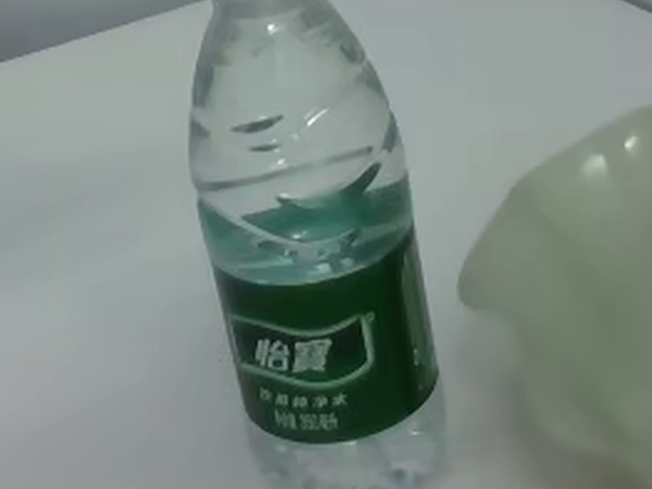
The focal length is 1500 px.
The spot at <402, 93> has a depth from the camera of 27.7 in.
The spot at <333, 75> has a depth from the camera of 15.5 in.
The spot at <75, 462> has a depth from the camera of 19.4 in.
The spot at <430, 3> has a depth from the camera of 31.4 in.
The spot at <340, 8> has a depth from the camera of 31.9 in.
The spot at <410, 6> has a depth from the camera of 31.4 in.
